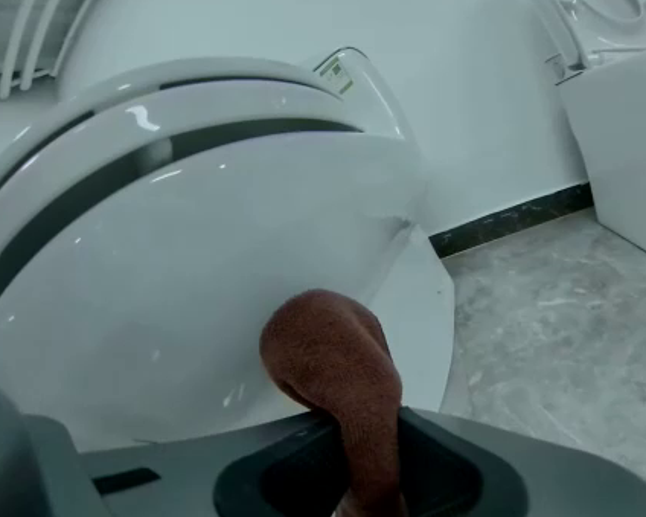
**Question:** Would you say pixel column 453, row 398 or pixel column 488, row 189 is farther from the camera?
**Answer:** Pixel column 488, row 189.

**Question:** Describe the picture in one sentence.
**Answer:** A brown cloth sticks out from the gripper in front of a glossy white toilet with its lid and seat raised, beside a pale wall and a tiled floor.

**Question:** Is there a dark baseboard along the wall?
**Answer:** Yes, a dark baseboard runs along the bottom of the wall.

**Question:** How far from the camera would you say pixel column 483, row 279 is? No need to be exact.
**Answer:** Approx. 526 millimeters.

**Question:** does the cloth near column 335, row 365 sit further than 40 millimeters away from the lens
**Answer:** Yes.

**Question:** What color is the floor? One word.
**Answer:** Gray

